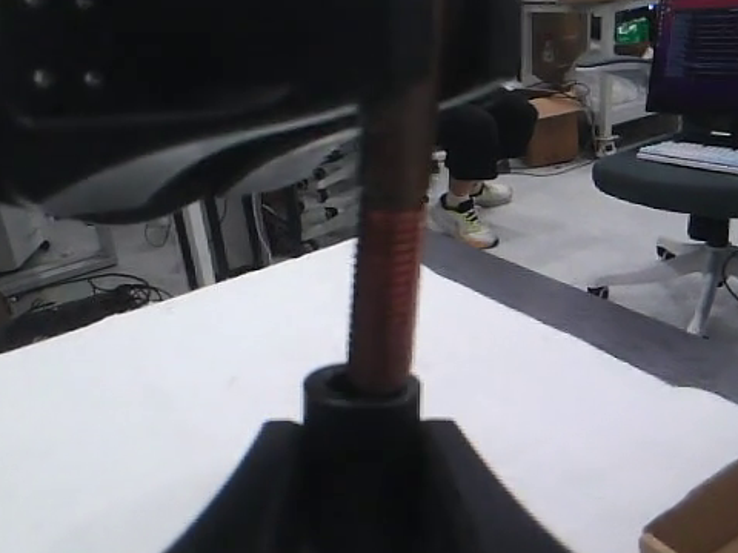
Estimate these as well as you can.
Input: I wonder if the spot at pixel (x=689, y=46) is further away from the camera than the black sleeve @ (x=360, y=492).
Output: Yes.
Input: which one is more distant the spot at pixel (x=66, y=14) or the spot at pixel (x=569, y=22)
Tell me briefly.
Output: It's the spot at pixel (x=569, y=22).
Input: Which is the more faraway one, the spot at pixel (x=737, y=466) or the spot at pixel (x=657, y=243)? Tell me briefly.
Output: Looks like the spot at pixel (x=657, y=243).
